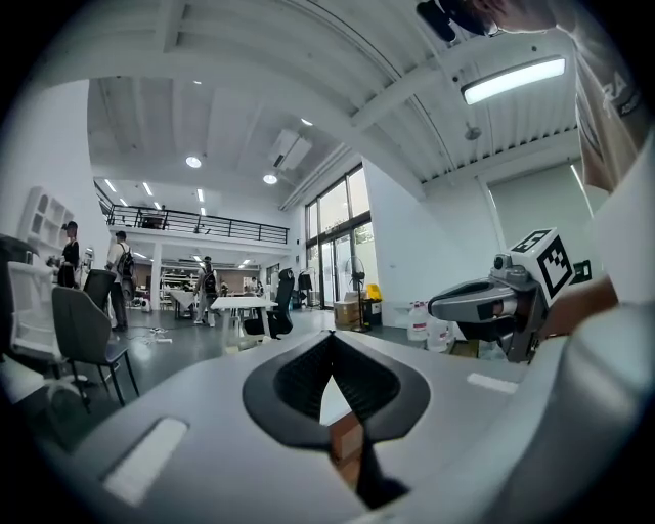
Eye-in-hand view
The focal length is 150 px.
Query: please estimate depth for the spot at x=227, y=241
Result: Around 4.99 m
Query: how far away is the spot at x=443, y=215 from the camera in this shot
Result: Around 2.25 m
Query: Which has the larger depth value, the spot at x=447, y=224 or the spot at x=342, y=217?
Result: The spot at x=342, y=217
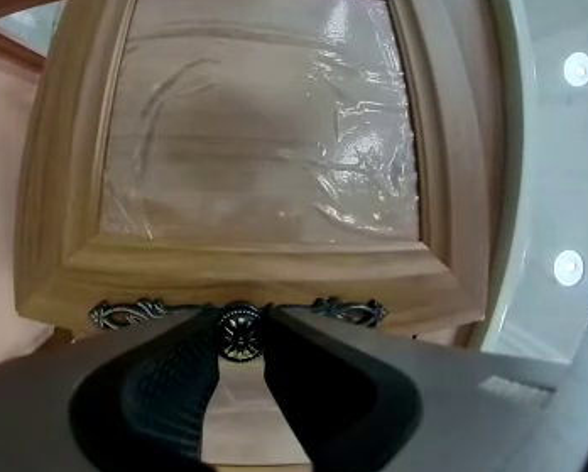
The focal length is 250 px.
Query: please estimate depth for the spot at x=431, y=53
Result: Around 0.14 m
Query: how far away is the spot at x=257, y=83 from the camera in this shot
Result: Around 0.12 m
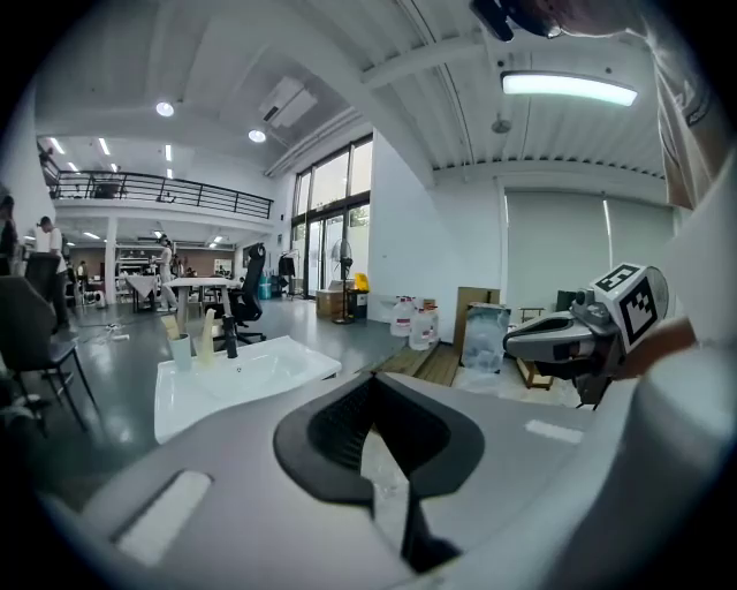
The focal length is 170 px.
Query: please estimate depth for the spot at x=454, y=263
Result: Around 2.47 m
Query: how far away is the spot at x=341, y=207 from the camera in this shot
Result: Around 3.97 m
